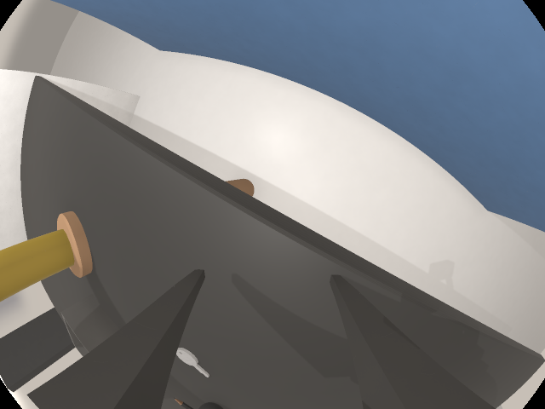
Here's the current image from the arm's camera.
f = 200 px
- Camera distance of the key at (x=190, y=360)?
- ~0.151 metres
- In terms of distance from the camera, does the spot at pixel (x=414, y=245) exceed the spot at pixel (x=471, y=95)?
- yes
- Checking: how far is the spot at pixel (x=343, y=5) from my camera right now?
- ~0.190 metres
